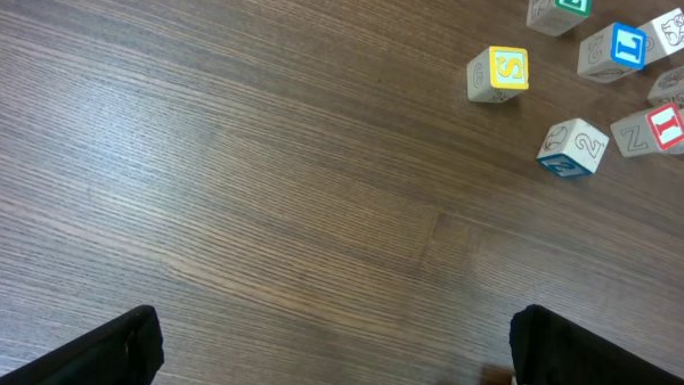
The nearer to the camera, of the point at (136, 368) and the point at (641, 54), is the point at (136, 368).
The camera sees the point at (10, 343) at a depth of 0.21 m.
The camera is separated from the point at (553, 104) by 0.29 m.
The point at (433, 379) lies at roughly 0.25 m from the camera.
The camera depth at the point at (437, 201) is 0.27 m.
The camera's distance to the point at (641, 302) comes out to 0.29 m.
